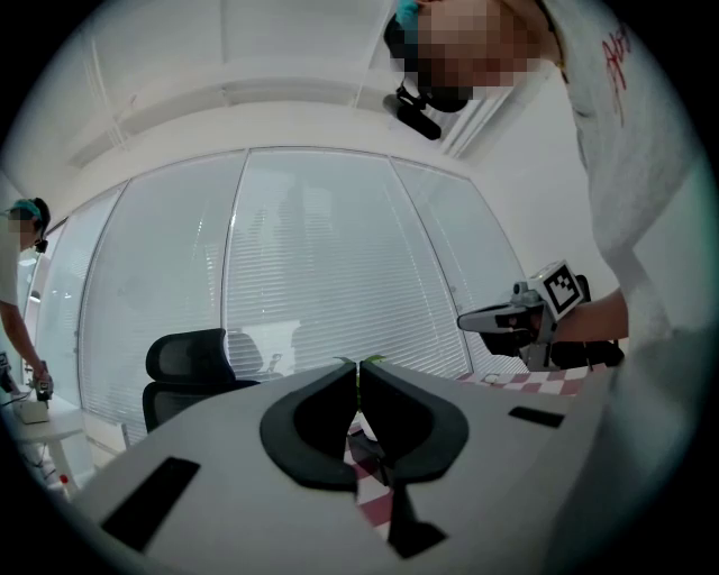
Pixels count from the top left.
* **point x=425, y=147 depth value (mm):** 1571
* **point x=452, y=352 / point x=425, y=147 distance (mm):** 2119
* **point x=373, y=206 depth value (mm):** 979
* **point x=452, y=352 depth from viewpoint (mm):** 779
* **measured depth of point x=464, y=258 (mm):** 1054
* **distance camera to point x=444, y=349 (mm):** 773
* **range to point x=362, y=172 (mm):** 1079
